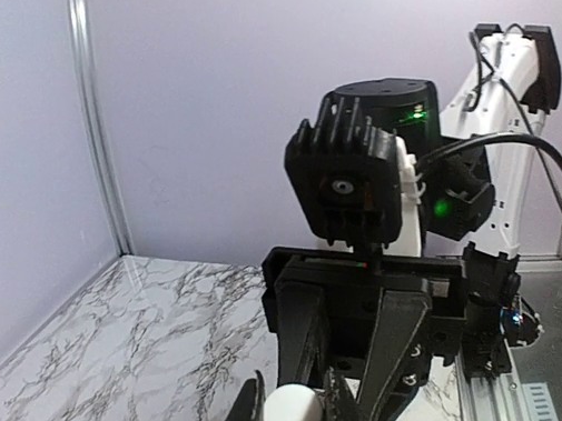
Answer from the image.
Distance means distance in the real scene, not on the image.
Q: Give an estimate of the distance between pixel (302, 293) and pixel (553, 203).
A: approx. 0.676 m
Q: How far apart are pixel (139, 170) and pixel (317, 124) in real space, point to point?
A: approx. 0.763 m
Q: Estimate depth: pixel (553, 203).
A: approx. 0.595 m
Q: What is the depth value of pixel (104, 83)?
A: approx. 0.734 m
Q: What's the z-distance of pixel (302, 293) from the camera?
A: approx. 0.163 m
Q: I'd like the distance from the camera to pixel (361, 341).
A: approx. 0.167 m
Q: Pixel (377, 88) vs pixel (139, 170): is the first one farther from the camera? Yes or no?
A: no
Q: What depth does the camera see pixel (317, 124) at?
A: approx. 0.116 m
